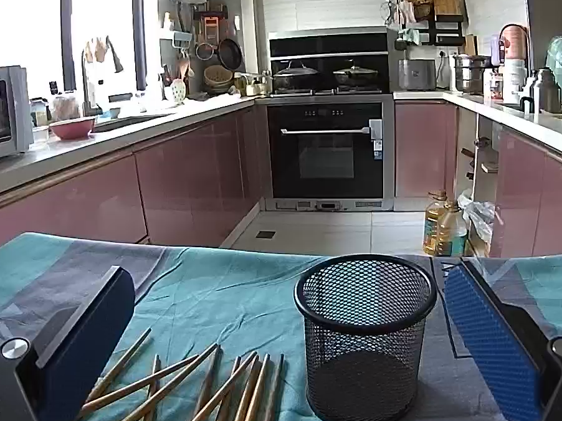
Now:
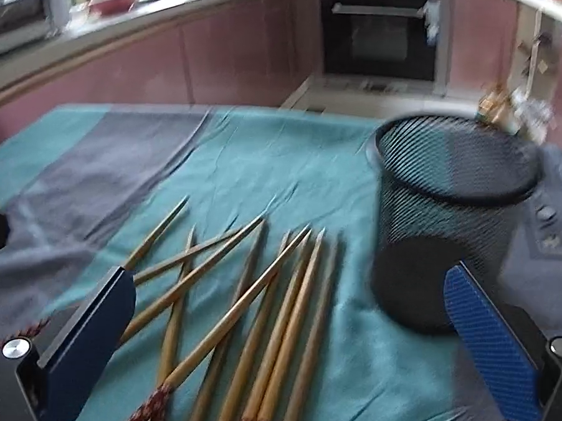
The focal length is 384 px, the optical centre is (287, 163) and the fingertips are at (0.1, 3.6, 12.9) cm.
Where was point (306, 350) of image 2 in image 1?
out of view
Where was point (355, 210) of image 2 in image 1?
[296, 334]
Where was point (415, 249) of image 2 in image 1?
[343, 364]
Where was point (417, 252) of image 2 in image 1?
[346, 366]
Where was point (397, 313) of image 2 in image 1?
[332, 415]
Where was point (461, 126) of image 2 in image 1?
[373, 266]
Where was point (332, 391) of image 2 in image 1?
out of view
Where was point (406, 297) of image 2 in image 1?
[339, 402]
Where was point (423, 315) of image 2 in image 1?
[355, 414]
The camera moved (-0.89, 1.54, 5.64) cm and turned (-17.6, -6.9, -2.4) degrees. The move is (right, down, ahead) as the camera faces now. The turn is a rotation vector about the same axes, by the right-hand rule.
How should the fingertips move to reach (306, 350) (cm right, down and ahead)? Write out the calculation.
In image 1: out of view, so can't triangulate
Depth by eye ≈ 18.7 cm
Right of the camera ≈ 1.0 cm
Down from the camera ≈ 10.0 cm
From the fingertips = (right, down, depth) − fingertips = (1.0, 10.0, 18.7) − (0.1, 3.6, 12.9) = (0.9, 6.4, 5.8) cm
Would closing now pinch that exact spot? no
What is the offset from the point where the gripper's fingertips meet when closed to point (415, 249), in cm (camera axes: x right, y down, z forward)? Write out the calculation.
In image 1: (343, 364)
Lens distortion: too large to triangulate
Depth by eye ≈ 16.7 cm
Right of the camera ≈ 5.9 cm
Down from the camera ≈ 4.0 cm
From the fingertips = (right, down, depth) − fingertips = (5.9, 4.0, 16.7) − (0.1, 3.6, 12.9) = (5.8, 0.4, 3.8) cm
Would closing now pinch that exact spot? no
